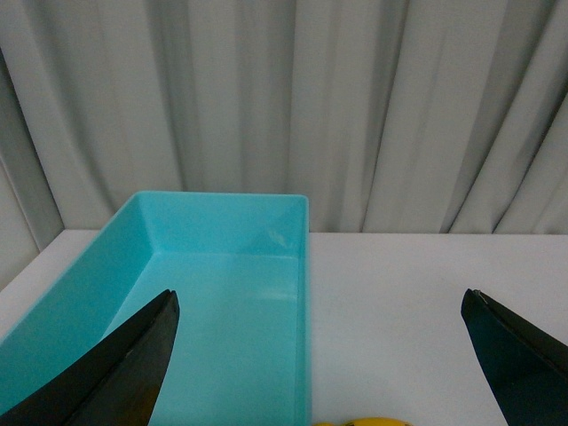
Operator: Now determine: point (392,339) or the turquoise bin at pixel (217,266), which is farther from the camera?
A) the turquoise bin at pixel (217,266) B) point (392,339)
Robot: A)
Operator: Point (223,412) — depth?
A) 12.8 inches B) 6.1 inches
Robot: A)
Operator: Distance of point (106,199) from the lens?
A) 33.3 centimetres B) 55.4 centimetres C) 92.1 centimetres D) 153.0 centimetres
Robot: B)
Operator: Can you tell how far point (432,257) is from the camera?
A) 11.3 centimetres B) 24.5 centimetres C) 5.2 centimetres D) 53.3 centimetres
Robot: D)
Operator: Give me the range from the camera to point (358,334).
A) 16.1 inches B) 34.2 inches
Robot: A)
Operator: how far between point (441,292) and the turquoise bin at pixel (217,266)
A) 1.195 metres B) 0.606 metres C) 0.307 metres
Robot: C)
